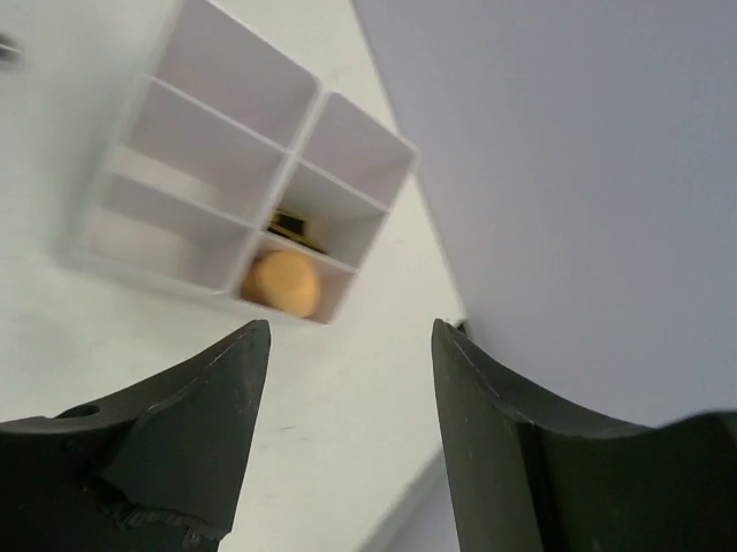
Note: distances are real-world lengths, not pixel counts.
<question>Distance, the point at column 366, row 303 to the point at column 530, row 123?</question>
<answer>about 24.9 cm</answer>
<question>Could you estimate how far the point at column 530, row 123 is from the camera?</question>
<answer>about 45.7 cm</answer>
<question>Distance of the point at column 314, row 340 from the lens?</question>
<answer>about 43.3 cm</answer>
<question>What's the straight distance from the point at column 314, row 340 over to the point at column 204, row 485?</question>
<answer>about 34.0 cm</answer>
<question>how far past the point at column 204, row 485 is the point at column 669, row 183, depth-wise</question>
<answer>about 30.1 cm</answer>
